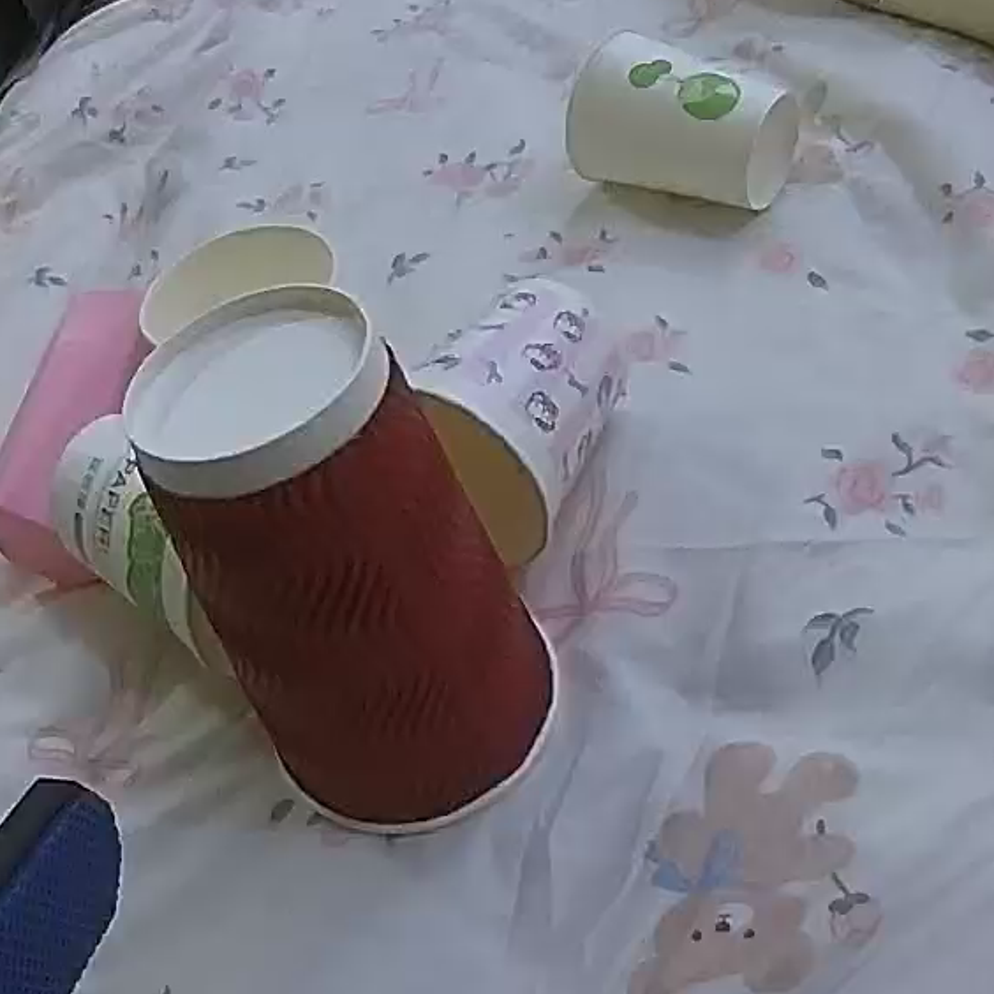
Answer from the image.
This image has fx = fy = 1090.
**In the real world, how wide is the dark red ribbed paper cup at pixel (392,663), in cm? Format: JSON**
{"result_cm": 6.7}

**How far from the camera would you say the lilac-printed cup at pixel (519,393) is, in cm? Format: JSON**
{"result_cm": 30.9}

